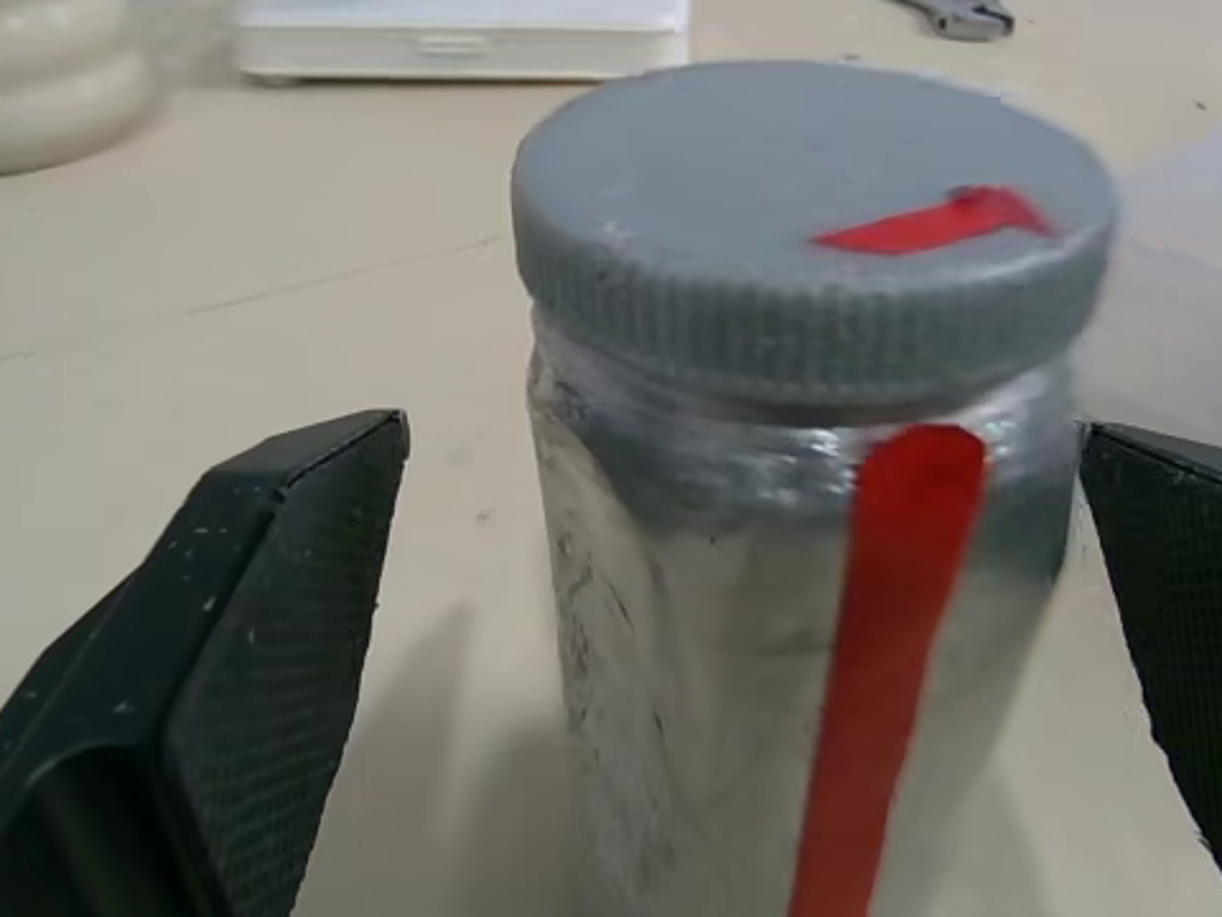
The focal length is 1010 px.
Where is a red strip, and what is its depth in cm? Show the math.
Location: (976, 210)
Opposite edges: (822, 234), (1034, 208)
Apparent span = sqrt((1034 - 822)**2 + (234 - 208)**2) = 214 px
Real span ~ 1.4 cm
Distance from the camera = focal length * real span / apparent span = 1010 * 1.4 / 214 = 6.6 cm
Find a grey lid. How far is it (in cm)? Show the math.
Location: (678, 192)
Opposite edges: (515, 233), (1111, 233)
Apparent span = 1111 - 515 = 596 px
Real span ~ 4.1 cm
Distance from the camera = focal length * real span / apparent span = 1010 * 4.1 / 596 = 6.9 cm
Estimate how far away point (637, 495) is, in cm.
6.9
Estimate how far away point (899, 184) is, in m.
0.07
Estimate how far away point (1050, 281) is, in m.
0.06
